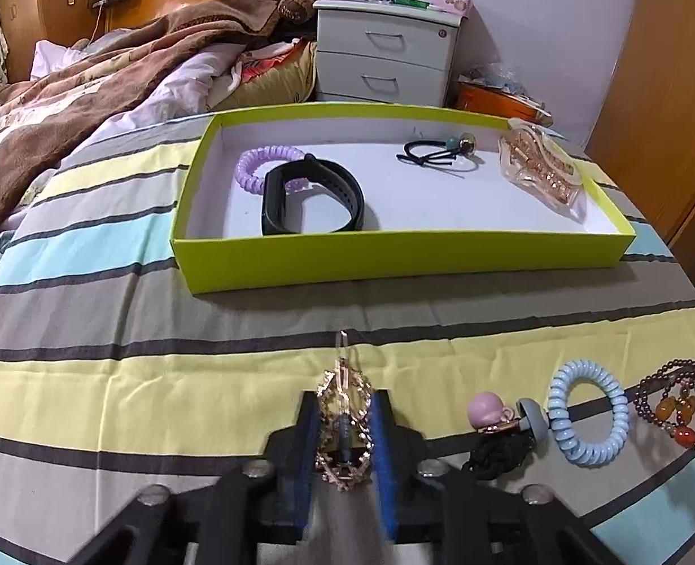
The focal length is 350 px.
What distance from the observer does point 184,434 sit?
11.4cm

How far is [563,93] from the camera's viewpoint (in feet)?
3.395

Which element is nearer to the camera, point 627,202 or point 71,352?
point 71,352

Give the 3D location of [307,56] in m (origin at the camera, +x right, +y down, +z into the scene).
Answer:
(-0.114, -0.680, 0.875)

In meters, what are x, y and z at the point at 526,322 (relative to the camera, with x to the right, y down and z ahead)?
(0.092, 0.019, 0.161)

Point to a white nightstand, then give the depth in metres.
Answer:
(382, 53), 0.817 metres

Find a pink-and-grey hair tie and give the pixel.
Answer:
(500, 420)

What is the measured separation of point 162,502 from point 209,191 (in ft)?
0.601

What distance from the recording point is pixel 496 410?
0.385 feet

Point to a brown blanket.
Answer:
(38, 138)

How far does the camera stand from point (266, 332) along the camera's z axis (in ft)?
0.483

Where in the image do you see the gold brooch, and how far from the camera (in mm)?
[342,431], 118 mm

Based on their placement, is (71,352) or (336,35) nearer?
(71,352)

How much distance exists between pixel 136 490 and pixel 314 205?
17.3 cm

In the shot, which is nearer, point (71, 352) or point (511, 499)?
point (511, 499)

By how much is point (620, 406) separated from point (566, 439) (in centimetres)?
4.6

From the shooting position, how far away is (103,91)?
604mm

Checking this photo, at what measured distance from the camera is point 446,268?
171mm

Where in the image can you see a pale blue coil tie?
[588, 415]

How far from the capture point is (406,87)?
2.883 feet

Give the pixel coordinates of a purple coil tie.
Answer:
(264,166)

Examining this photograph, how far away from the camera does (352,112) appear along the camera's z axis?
0.247 metres

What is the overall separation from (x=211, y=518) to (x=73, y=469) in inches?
3.88
